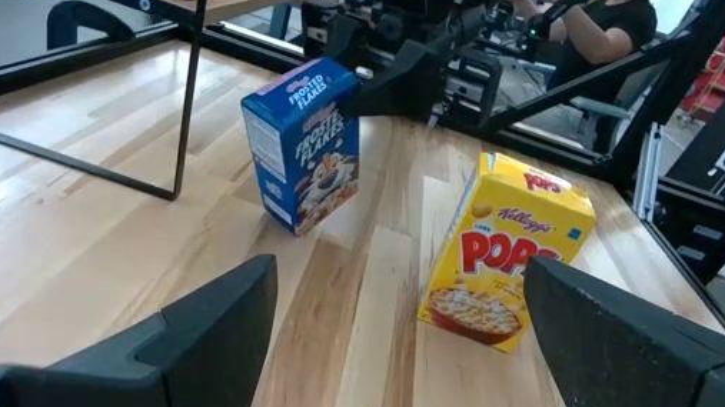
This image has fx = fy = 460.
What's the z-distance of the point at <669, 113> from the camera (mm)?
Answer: The depth is 683 mm.
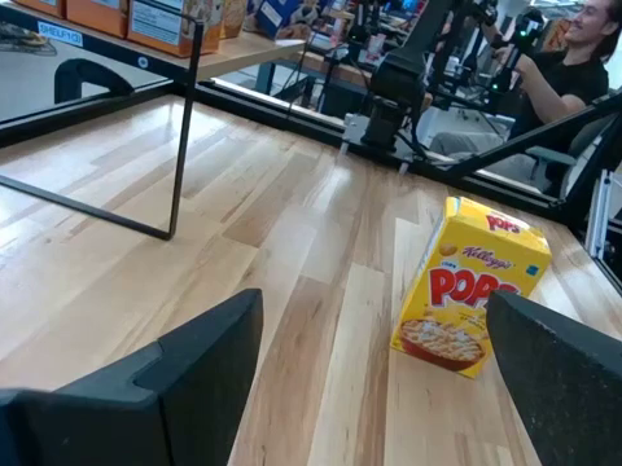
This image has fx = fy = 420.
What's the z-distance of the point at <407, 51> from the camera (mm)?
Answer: The depth is 672 mm.
